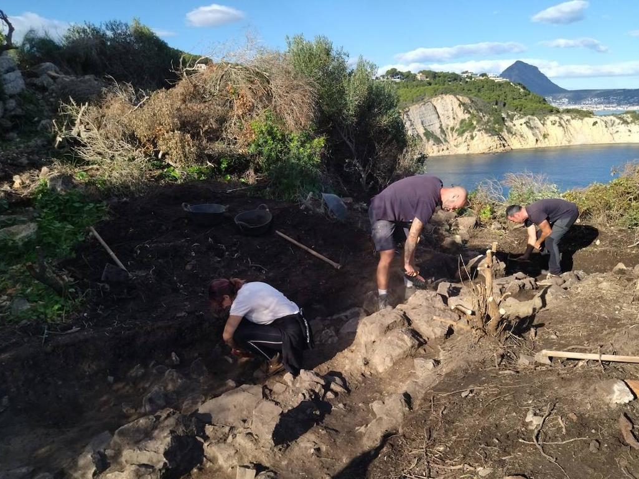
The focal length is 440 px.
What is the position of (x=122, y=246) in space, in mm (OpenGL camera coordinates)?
(-2565, -85, -5940)

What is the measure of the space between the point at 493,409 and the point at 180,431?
7.15 ft

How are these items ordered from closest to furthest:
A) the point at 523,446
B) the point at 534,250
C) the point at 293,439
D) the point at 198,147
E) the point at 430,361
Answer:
the point at 523,446 → the point at 293,439 → the point at 430,361 → the point at 534,250 → the point at 198,147

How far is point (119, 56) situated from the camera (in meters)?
14.1

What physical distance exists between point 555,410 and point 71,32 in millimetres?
17111

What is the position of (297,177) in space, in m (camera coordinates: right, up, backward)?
(-0.45, 1.28, -9.18)

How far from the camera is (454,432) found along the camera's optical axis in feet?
9.66

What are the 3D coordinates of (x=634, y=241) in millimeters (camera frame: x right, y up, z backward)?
(5903, -40, -7960)

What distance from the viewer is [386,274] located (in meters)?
5.04

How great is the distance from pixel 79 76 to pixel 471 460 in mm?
14092

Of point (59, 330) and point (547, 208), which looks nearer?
point (59, 330)

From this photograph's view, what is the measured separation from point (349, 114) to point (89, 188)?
7706 millimetres

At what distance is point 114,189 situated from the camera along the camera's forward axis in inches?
308

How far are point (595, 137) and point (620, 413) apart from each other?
134 ft

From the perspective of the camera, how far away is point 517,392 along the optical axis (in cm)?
316

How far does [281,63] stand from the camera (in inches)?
428

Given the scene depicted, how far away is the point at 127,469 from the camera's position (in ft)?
9.20

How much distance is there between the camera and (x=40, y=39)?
13.5 meters

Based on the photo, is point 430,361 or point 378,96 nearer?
point 430,361

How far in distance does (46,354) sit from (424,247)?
573 cm

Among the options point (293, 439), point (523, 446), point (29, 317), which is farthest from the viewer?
point (29, 317)

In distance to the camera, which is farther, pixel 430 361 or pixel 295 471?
pixel 430 361

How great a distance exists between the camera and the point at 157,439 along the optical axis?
9.64ft
